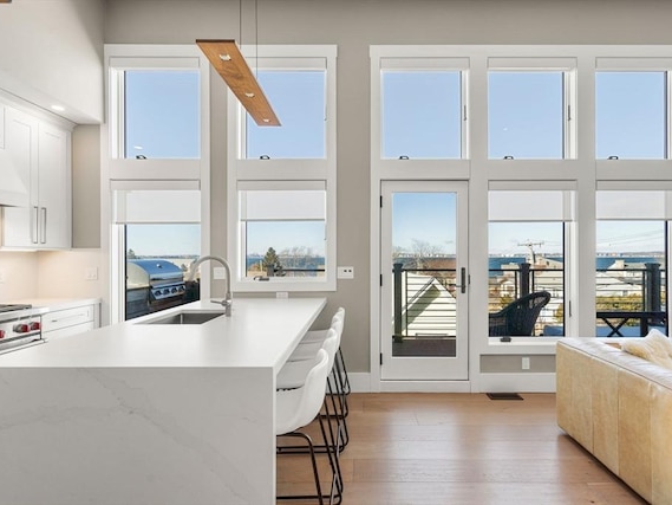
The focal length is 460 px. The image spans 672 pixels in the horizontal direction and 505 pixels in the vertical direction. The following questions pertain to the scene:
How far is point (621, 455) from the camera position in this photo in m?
2.43

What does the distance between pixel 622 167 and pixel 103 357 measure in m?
4.58

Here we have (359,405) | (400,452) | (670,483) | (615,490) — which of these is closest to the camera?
(670,483)

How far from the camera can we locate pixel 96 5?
425cm

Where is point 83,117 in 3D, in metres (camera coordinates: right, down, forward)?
(-2.31, -1.23, 4.20)

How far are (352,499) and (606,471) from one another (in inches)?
60.4

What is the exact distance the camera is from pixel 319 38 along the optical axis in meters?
4.33

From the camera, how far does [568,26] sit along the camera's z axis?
430 centimetres

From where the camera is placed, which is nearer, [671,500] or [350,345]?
[671,500]

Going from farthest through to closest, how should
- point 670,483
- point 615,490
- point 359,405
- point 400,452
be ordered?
point 359,405 > point 400,452 > point 615,490 > point 670,483

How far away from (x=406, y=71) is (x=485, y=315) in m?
2.45

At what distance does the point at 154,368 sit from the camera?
1.54 metres

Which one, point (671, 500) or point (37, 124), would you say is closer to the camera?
point (671, 500)

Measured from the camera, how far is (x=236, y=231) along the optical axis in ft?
14.3

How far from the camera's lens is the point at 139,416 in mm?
1543

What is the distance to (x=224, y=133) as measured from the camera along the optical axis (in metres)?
4.35

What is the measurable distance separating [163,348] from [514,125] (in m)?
3.88

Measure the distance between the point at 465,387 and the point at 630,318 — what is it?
1.79 metres

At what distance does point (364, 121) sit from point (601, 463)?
3.27 m

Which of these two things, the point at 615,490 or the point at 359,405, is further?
the point at 359,405

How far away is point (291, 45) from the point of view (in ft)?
14.2

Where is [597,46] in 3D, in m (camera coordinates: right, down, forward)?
(2.47, -1.95, 4.28)

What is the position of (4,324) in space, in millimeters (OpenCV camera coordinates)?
(-2239, 486, 3109)
